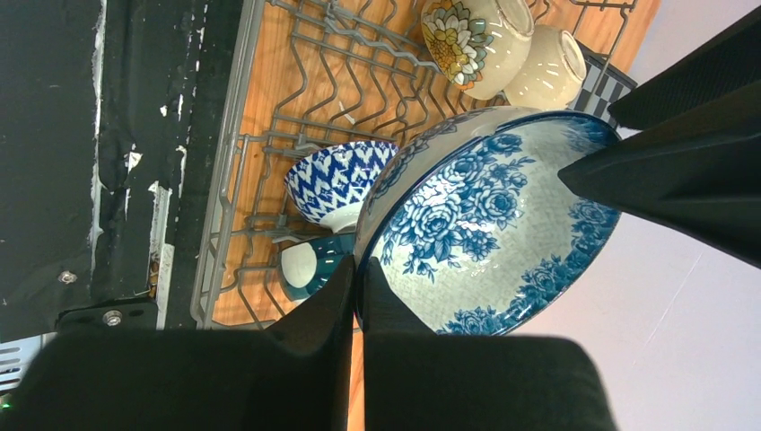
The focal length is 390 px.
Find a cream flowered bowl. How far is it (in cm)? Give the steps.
Pixel: (476, 30)
Edges: (429, 49), (529, 49)
Apparent span = 529 - 429 = 100 px
Actual span: about 9.2 cm
Distance = focal length * actual span / apparent span = 390 * 9.2 / 100 = 35.9 cm
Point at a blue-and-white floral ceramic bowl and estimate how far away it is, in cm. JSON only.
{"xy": [482, 235], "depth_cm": 19.5}
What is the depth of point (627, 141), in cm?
13.0
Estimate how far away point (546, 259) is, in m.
0.189
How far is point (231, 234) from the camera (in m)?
0.369
